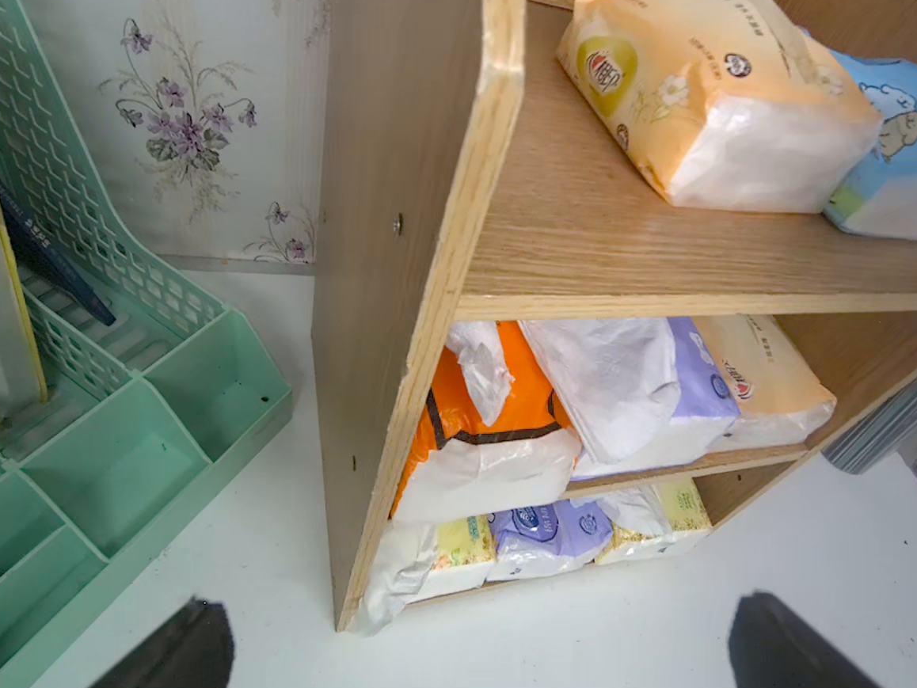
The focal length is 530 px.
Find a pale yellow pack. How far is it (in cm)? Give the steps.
Pixel: (734, 110)
Endpoints: (635, 164), (783, 14)
Apparent span = √((783 - 635)² + (164 - 14)²) = 211 px
Real span ≈ 8.7 cm
Distance from the camera = focal length · real span / apparent span = 530 · 8.7 / 211 = 21.9 cm
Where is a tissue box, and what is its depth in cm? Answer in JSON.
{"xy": [708, 410], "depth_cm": 29.2}
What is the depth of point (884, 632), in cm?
50.3
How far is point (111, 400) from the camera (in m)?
0.35
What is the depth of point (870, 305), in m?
0.24
